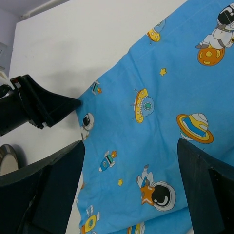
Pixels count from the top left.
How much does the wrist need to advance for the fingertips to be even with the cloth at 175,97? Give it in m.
Measured along the approach axis, the fingertips are short of the cloth at 175,97 by 0.124m.
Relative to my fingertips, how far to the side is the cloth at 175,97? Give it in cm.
The left/right gap between the gripper fingers and the cloth at 175,97 measures 6.2cm to the right.
